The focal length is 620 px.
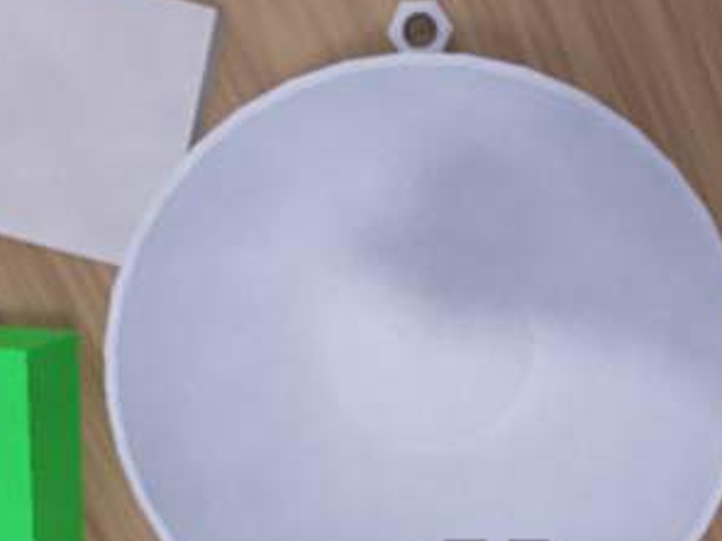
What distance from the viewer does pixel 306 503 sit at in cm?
22.5

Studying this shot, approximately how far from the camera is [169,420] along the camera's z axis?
0.208m

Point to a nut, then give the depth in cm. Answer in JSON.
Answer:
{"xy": [420, 13], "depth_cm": 21.0}

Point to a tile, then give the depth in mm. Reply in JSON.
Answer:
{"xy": [57, 101], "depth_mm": 233}

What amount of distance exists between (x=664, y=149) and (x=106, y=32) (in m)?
0.200

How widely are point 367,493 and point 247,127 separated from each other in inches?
5.43

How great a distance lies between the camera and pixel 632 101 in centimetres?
21.0

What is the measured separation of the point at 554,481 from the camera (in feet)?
0.703

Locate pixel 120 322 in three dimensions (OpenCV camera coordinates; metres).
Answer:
(-0.069, 0.016, 0.190)

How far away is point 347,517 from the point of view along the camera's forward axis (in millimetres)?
225

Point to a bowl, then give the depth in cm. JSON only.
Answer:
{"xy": [423, 347], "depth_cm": 22.8}

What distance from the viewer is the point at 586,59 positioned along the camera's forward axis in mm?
211

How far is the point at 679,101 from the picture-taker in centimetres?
20.7

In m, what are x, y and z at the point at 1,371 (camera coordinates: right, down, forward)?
(-0.120, 0.035, 0.225)

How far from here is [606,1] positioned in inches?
8.18
